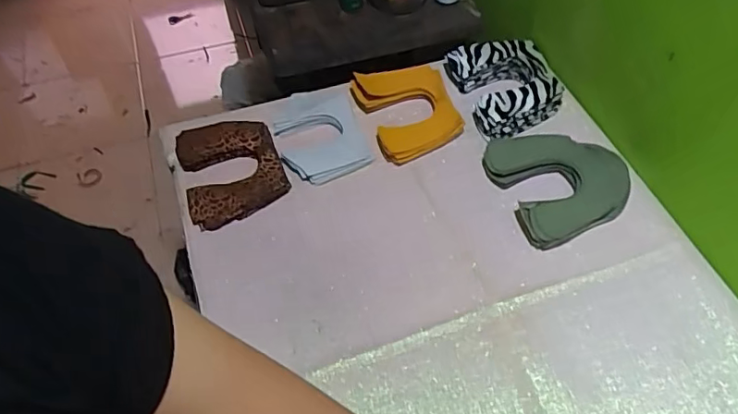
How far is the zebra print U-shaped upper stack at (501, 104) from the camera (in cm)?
84.6
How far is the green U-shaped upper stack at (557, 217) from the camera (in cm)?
75.2
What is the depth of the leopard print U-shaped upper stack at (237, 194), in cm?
77.6
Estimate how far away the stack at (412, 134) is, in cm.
82.7
